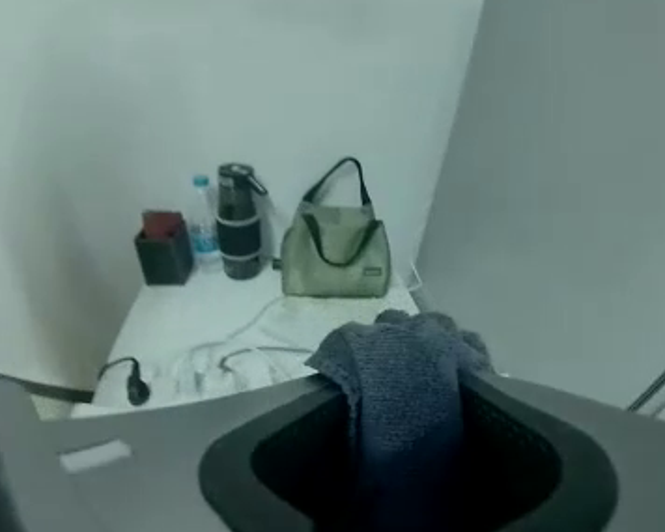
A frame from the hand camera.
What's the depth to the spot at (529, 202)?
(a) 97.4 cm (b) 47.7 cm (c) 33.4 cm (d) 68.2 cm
(c)
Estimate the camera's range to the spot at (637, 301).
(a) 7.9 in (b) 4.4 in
(a)
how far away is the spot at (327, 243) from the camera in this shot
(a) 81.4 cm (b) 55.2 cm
(b)
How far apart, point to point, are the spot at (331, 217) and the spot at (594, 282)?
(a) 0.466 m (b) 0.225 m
(a)
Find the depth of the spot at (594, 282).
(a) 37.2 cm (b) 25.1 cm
(b)
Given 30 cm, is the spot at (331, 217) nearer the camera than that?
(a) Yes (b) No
(b)
